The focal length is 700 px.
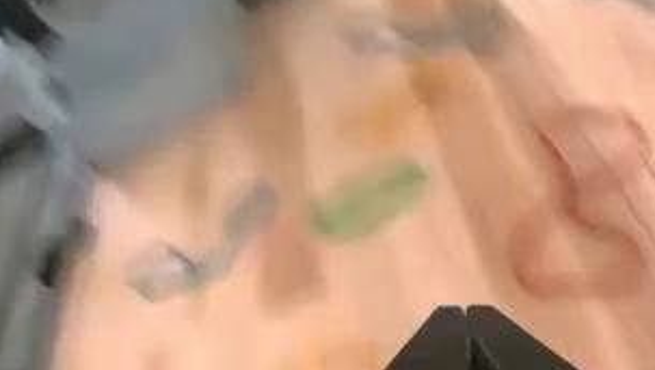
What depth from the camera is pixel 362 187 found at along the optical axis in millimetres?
436

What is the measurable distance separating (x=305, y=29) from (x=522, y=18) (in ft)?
0.735

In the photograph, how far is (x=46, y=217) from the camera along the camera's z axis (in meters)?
0.672

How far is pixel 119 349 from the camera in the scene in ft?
1.557

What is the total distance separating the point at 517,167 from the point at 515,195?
0.76 inches

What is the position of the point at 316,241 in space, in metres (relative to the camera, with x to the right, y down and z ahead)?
(-0.006, 0.034, 0.427)

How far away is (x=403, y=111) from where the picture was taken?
0.461 metres

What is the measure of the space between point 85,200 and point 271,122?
209 mm

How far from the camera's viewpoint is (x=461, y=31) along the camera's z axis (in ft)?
1.581

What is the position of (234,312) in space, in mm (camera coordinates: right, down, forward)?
(-55, 77, 429)

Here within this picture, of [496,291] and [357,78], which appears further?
[357,78]

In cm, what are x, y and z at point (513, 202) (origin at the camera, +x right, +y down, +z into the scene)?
(9.6, 0.9, 35.5)

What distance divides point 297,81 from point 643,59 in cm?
28.0

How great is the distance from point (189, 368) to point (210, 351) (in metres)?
0.017

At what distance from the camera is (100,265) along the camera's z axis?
562 mm

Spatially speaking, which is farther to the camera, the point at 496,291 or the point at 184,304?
the point at 184,304

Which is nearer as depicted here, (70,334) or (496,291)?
(496,291)

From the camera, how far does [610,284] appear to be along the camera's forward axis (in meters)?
0.293

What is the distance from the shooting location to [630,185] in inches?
12.55

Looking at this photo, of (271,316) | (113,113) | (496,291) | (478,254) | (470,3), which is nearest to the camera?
(496,291)

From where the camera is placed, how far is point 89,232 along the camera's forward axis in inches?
23.90

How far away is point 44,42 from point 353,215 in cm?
43.4

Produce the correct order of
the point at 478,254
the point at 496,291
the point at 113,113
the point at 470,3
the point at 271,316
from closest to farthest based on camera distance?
the point at 496,291 < the point at 478,254 < the point at 271,316 < the point at 470,3 < the point at 113,113
